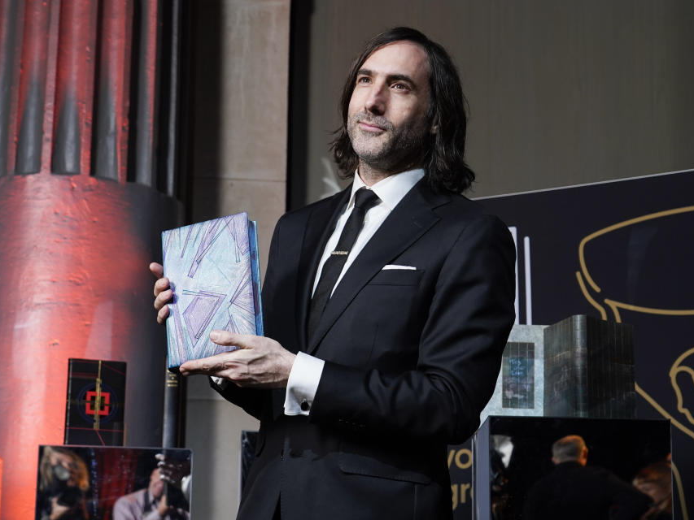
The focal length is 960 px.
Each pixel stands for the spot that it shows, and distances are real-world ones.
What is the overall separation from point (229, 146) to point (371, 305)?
2.79 m

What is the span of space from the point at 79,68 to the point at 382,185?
2224 mm

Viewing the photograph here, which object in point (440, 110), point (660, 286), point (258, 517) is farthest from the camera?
point (660, 286)

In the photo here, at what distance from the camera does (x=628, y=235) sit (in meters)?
3.47

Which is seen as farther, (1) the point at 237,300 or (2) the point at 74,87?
(2) the point at 74,87

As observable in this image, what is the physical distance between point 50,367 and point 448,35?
2.35 metres

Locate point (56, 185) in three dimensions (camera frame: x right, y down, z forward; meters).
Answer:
(-1.05, -0.27, 3.45)

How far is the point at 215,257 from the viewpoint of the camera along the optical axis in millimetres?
1546

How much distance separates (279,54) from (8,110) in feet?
4.06

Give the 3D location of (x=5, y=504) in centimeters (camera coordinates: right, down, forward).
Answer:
(-115, 83, 323)

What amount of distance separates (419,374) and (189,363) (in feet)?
1.12

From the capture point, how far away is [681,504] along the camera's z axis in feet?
10.2

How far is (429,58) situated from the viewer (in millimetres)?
1752

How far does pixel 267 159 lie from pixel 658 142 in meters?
1.79

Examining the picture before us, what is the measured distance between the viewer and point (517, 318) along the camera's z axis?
353cm

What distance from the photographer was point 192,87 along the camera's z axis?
4136mm

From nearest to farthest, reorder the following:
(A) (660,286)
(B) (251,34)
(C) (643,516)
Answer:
(C) (643,516) → (A) (660,286) → (B) (251,34)

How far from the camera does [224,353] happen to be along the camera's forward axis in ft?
4.62

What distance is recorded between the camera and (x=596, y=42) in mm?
4478

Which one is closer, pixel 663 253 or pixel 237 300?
pixel 237 300

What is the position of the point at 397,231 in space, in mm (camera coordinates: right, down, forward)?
(82, -46, 1562)

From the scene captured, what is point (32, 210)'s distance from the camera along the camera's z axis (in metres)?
3.40

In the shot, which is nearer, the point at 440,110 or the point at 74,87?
the point at 440,110
